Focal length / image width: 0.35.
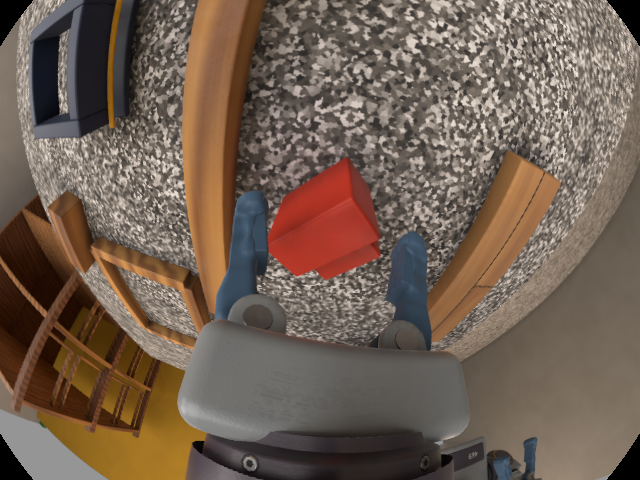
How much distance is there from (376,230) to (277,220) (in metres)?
0.070

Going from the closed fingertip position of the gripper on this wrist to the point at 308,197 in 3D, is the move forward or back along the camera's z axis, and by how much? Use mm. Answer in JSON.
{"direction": "forward", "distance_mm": 28}

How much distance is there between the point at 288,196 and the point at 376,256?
85 mm

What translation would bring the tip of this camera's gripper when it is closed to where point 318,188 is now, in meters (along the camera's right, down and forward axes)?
(-0.009, -0.028, 0.028)

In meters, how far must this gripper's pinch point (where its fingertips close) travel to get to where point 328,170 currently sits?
0.062

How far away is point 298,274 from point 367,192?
7.7 cm

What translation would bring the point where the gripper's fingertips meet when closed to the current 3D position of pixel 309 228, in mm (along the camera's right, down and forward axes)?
(-14, 1, 5)

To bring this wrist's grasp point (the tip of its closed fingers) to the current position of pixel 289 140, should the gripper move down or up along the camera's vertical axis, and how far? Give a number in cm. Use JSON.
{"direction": "up", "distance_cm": 6.8}

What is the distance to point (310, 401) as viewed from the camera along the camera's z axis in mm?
36

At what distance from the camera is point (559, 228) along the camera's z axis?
17.7 centimetres

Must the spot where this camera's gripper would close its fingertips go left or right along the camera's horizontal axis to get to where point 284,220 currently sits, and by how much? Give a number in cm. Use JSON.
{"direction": "left", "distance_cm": 3.2}

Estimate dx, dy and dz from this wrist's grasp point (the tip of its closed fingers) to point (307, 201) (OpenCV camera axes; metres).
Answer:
(-0.016, -0.018, 0.024)

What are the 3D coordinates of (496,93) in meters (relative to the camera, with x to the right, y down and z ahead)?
(0.137, -0.114, 0.110)

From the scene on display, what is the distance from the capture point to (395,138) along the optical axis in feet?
0.492

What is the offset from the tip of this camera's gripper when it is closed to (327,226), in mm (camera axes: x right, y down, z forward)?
(-4, 0, 3)

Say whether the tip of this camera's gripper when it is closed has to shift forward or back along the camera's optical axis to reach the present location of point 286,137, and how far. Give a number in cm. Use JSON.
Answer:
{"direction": "forward", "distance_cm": 3.4}

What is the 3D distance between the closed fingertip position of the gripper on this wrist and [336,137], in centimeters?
7.5

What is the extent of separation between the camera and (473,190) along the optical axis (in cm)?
16.8

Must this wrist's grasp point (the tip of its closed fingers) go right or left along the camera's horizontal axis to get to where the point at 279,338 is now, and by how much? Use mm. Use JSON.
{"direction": "left", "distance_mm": 17}

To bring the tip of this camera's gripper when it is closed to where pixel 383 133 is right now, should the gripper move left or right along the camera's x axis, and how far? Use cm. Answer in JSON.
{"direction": "right", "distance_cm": 3.9}
